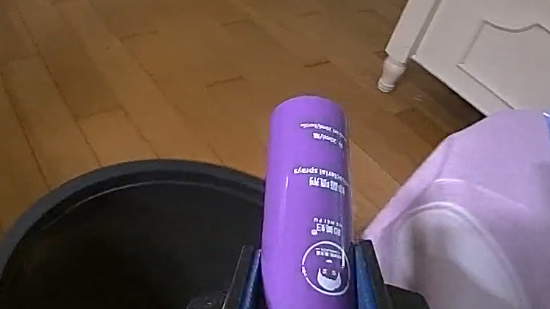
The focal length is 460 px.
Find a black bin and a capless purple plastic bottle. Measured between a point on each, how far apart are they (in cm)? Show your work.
Black bin: pixel (38, 246), depth: about 26.5 cm
Capless purple plastic bottle: pixel (308, 216), depth: about 11.6 cm
Difference across the image: about 19.0 cm
Depth difference = 26.5 - 11.6 = 14.9 cm
Distance = sqrt(difference across the image^2 + depth difference^2) = sqrt(19.0^2 + 14.9^2) = 24.1 cm
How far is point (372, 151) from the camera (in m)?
1.219
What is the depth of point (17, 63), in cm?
101.5
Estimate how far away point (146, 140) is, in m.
0.977
